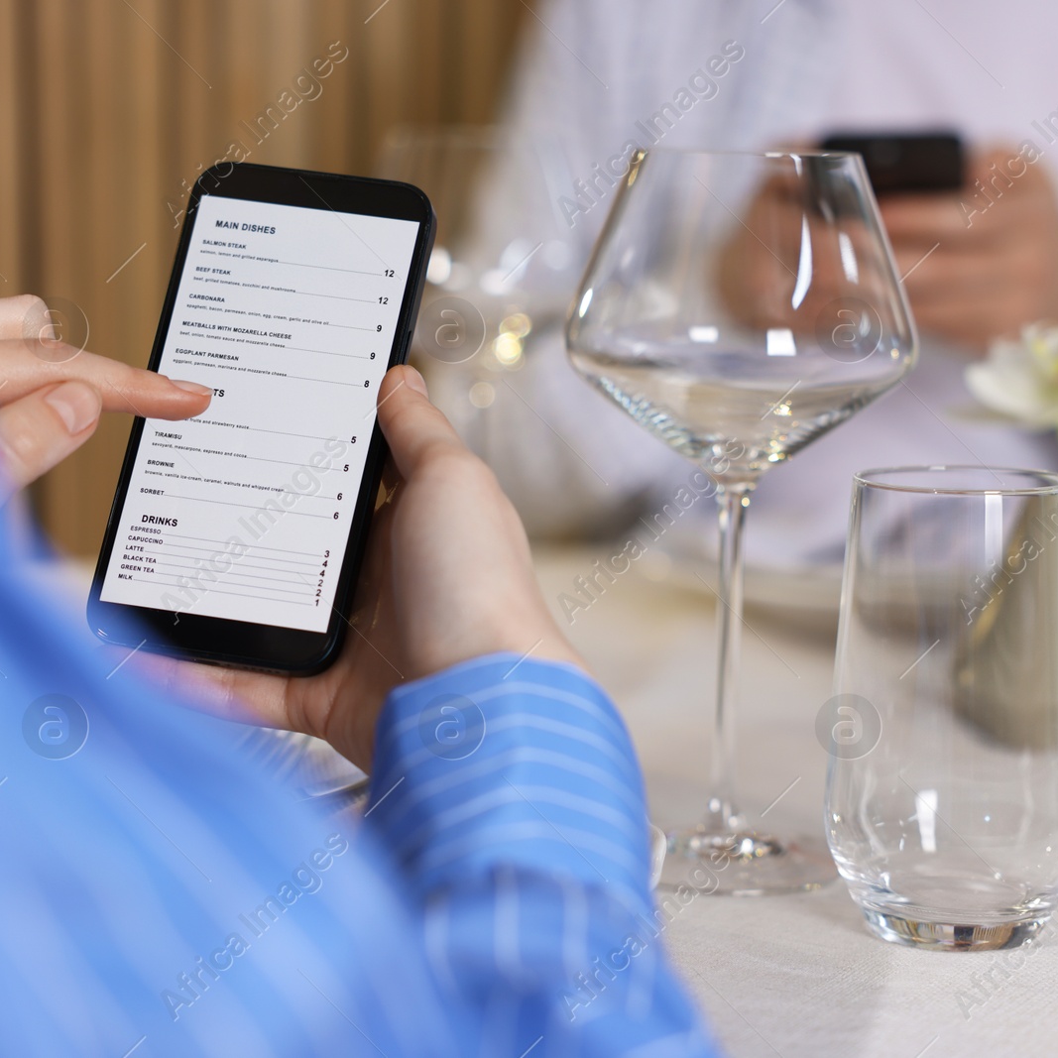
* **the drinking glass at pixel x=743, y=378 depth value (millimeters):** 658
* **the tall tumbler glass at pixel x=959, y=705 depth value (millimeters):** 571
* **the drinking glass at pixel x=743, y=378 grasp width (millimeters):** 99
